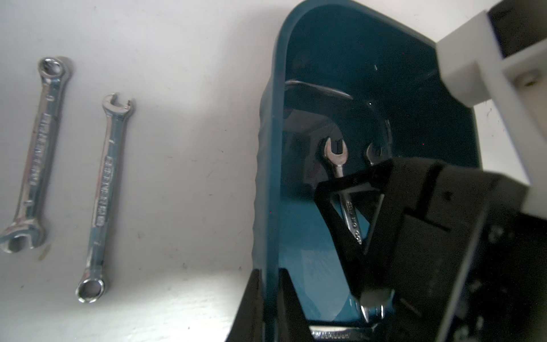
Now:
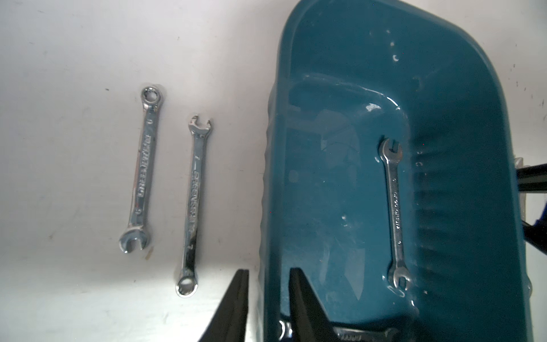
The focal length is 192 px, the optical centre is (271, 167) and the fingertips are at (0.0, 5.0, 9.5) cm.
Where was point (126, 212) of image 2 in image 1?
[13, 204]
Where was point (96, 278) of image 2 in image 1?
out of view
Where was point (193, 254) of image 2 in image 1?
[102, 251]
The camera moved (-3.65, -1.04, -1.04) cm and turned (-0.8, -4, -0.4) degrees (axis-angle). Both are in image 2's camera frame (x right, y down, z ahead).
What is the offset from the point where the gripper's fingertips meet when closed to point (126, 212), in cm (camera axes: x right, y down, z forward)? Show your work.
Same point in image 1: (13, 204)
Lens distortion: small
Without the rotation = (13, 204) rotated by (0.8, 4, 0.4) degrees = (48, 197)
Disparity in x = 48 - 126 = -78 px
Pixels from centre = 48 - 271 = -223 px
Depth = (focal length * move right - pixels from centre * move ahead) / disparity = (192 * (-3.65) - (-223) * (-1.04)) / (-78) = (-700.8 - 231.92) / (-78) = -932.72 / (-78) = 12.0 cm
Right of the camera ≈ -9.1 cm
Down from the camera ≈ 2.6 cm
From the fingertips = (right, down, depth) - fingertips = (-9.1, 2.6, 12.0) - (0.0, 5.0, 9.5) = (-9.1, -2.4, 2.5) cm
If I closed now, would that point be between the fingertips? no
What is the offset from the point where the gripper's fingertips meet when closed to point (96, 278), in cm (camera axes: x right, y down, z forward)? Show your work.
Same point in image 1: out of view, so can't triangulate
Depth ≈ 11.1 cm
Right of the camera ≈ -10.2 cm
Down from the camera ≈ 6.1 cm
From the fingertips = (right, down, depth) - fingertips = (-10.2, 6.1, 11.1) - (0.0, 5.0, 9.5) = (-10.2, 1.1, 1.6) cm
If I closed now, would that point be between the fingertips? no
